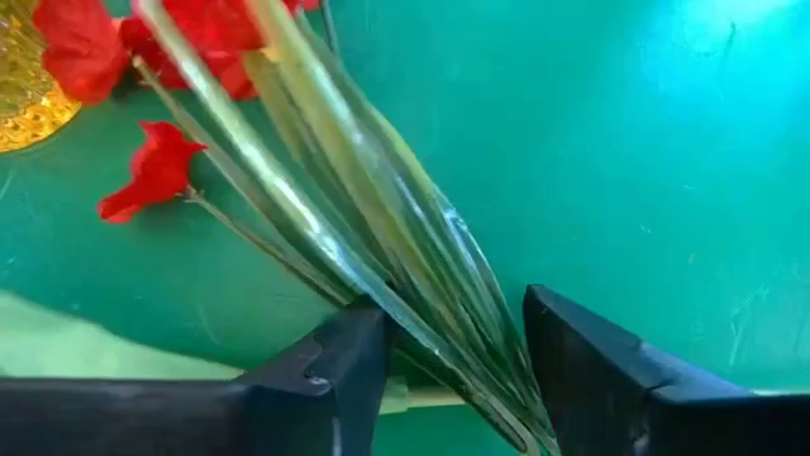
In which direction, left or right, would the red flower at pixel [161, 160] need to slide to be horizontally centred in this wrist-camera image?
right
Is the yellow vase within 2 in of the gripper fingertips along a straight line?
no
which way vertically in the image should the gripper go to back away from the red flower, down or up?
down
